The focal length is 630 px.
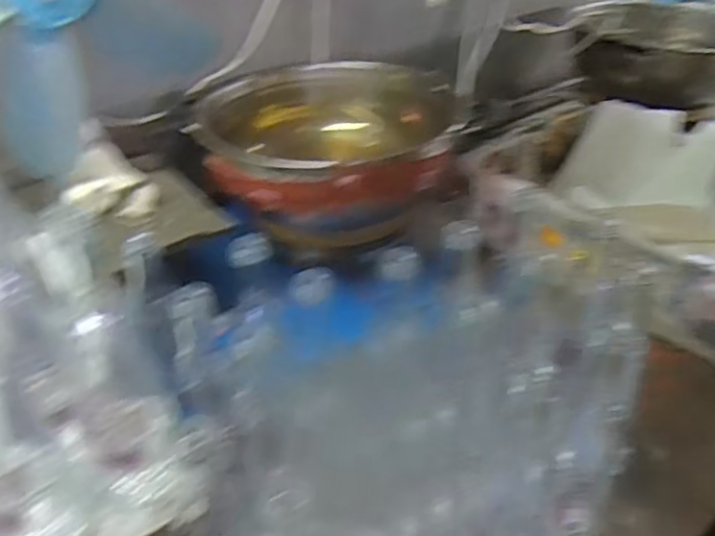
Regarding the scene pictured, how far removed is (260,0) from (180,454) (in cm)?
63.4

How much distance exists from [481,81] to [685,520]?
0.982 metres

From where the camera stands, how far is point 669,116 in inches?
34.09

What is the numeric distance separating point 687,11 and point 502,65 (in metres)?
0.333

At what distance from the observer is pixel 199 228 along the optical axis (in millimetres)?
699

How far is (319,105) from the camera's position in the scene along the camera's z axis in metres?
0.856

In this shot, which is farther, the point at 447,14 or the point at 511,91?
the point at 511,91

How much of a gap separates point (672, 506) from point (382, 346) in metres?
0.292

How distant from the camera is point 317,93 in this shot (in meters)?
0.855

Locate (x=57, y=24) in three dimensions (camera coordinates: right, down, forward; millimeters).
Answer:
(-304, -247, 621)

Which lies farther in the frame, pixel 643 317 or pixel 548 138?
pixel 548 138

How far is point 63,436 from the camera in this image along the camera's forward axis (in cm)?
39.2

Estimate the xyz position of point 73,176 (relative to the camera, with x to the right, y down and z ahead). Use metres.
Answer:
(-0.331, -0.107, 0.714)

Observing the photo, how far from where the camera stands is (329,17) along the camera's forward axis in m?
0.908

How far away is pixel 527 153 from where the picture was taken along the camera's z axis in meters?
0.886

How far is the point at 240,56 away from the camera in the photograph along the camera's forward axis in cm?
85.5

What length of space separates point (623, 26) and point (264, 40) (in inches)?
23.60

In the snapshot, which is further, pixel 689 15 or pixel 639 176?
pixel 689 15

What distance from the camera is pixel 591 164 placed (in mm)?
942

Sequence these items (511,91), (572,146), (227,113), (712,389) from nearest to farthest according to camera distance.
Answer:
(712,389) → (227,113) → (572,146) → (511,91)

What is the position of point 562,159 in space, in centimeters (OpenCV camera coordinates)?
(31.2, -16.5, 96.7)

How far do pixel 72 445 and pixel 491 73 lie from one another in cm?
113.9

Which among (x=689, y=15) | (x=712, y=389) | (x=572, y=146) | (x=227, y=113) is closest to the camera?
(x=712, y=389)
